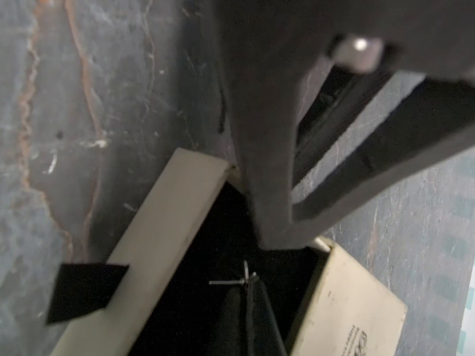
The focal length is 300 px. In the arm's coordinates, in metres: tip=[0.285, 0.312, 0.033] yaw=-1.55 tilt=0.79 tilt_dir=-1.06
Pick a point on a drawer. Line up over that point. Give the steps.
Drawer: at (153, 248)
Spot straight below the gripper: (203, 281)
Gap right in the image ≈ -0.026 m
Gap up in the image ≈ 0.027 m
Image right, in the arm's axes = (cos(yaw), sin(yaw)) = (cos(-1.55), sin(-1.55)) = (0.021, -1.000)
Image up, in the arm's axes = (-sin(yaw), cos(yaw)) = (1.000, 0.021)
Move = gap right × image right + gap up × image up = -0.026 × (0.021, -1.000) + 0.027 × (1.000, 0.021) = (0.026, 0.027) m
Target = tip + move = (0.285, 0.312) + (0.026, 0.027) = (0.311, 0.339) m
Distance to move = √(0.026² + 0.027²) = 0.037 m
Already lined up (within 0.02 m)? 0.037 ≥ 0.02, so no
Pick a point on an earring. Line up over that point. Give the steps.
Earring: at (229, 282)
Spot straight below the gripper: (203, 281)
Gap right in the image ≈ -0.004 m
Gap up in the image ≈ 0.011 m
Image right, in the arm's axes = (cos(yaw), sin(yaw)) = (cos(-1.55), sin(-1.55)) = (0.021, -1.000)
Image up, in the arm's axes = (-sin(yaw), cos(yaw)) = (1.000, 0.021)
Move = gap right × image right + gap up × image up = -0.004 × (0.021, -1.000) + 0.011 × (1.000, 0.021) = (0.011, 0.004) m
Target = tip + move = (0.285, 0.312) + (0.011, 0.004) = (0.296, 0.316) m
Distance to move = √(0.011² + 0.004²) = 0.012 m
Already lined up (within 0.02 m)? 0.012 < 0.02, so yes
